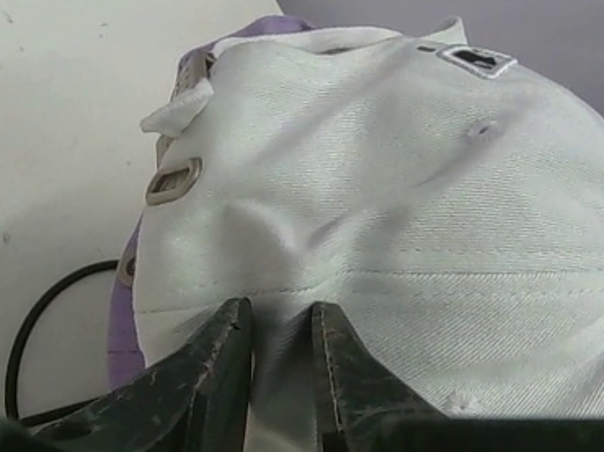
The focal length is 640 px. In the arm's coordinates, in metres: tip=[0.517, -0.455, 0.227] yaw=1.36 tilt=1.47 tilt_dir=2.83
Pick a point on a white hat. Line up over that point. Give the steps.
White hat: at (420, 185)
Where the gripper would land: (281, 316)
Error right in the image ≈ 0.016 m
Error up in the image ≈ 0.030 m
Image right, in the arm's axes = (cos(yaw), sin(yaw)) = (cos(1.36), sin(1.36)) = (0.209, 0.978)
Image up, in the arm's axes = (-sin(yaw), cos(yaw)) = (-0.978, 0.209)
Move = error right * image right + error up * image up = 0.016 * (0.209, 0.978) + 0.030 * (-0.978, 0.209) = (-0.026, 0.022) m
Target = tip + move = (0.517, -0.455) + (-0.026, 0.022) = (0.491, -0.433) m
Length of the move = sqrt((-0.026)^2 + 0.022^2) = 0.034 m
Already lined up (within 0.02 m)? 0.034 >= 0.02, so no
